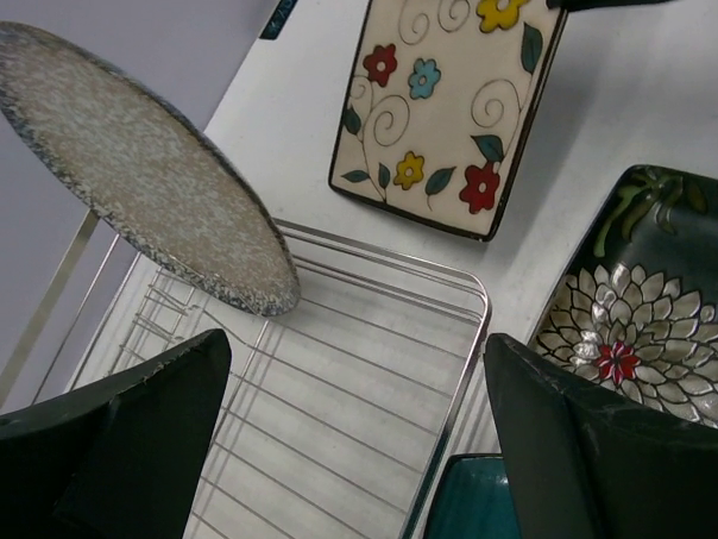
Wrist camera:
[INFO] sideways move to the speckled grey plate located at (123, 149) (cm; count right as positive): -18
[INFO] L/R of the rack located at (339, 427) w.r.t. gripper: left
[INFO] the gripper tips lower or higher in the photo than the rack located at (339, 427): higher
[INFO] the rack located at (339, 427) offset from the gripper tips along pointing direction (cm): 8
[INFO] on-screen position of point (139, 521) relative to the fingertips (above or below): below
